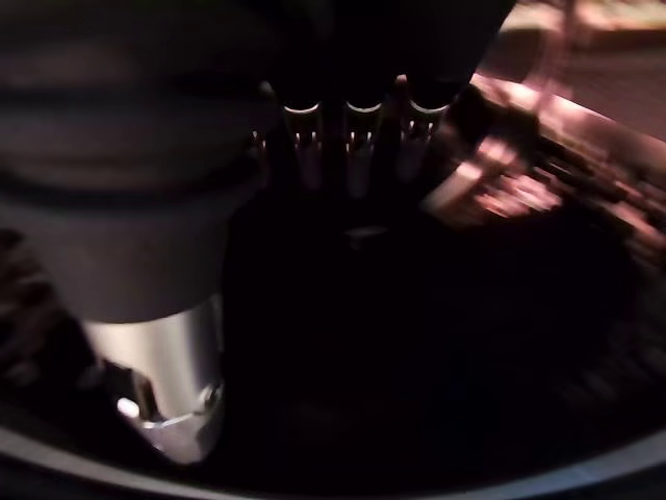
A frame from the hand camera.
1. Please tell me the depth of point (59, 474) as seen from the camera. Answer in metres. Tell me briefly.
Estimated at 0.092 m.
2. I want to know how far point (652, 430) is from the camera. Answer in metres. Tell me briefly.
Close to 0.105 m.
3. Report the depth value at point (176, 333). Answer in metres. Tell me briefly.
Roughly 0.070 m.
